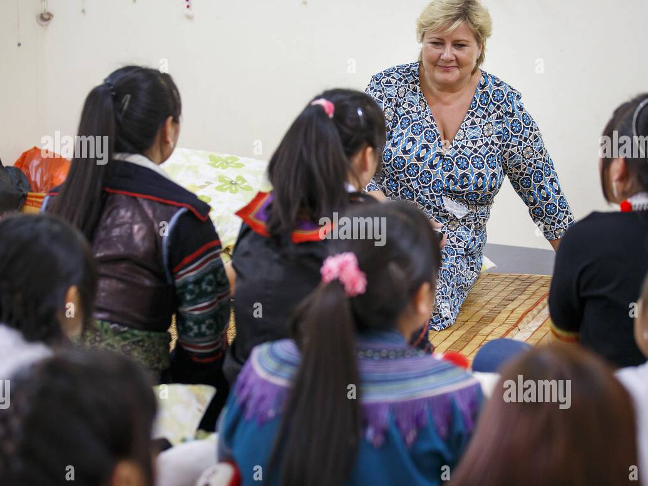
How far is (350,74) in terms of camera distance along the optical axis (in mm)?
4349

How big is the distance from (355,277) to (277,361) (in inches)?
6.9

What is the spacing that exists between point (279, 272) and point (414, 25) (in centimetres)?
268

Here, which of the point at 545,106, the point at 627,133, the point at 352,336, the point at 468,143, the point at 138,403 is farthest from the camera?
the point at 545,106

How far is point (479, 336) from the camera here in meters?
2.74

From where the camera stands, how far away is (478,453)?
3.26ft

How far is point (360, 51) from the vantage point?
431 centimetres

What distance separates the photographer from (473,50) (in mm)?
3025

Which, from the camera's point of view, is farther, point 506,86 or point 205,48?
point 205,48

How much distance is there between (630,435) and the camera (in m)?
0.99

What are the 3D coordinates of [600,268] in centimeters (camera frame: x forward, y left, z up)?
(176, -55, -5)

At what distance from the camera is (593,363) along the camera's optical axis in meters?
1.01

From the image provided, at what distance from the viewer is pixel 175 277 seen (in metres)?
1.91

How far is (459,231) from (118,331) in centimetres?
155

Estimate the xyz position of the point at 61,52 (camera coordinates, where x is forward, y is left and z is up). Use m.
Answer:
(4.73, 1.37, 0.99)

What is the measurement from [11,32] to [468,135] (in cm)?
285

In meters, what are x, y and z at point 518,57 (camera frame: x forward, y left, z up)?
(4.13, -0.90, 0.86)

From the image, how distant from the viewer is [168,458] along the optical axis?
57.8 inches

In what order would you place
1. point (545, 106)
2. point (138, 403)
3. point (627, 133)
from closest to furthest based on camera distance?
point (138, 403), point (627, 133), point (545, 106)

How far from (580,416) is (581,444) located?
0.10 feet

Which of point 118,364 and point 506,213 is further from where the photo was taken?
point 506,213

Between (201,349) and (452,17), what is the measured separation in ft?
5.14

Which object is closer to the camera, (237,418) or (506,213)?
(237,418)
